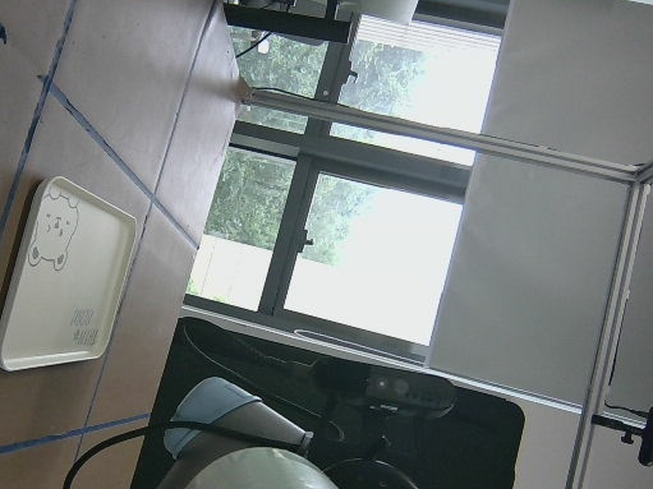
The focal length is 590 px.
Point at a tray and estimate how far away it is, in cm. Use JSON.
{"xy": [70, 272], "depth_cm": 75.9}
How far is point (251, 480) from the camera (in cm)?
16.9
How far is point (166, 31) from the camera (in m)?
0.872
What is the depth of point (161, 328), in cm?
125.1
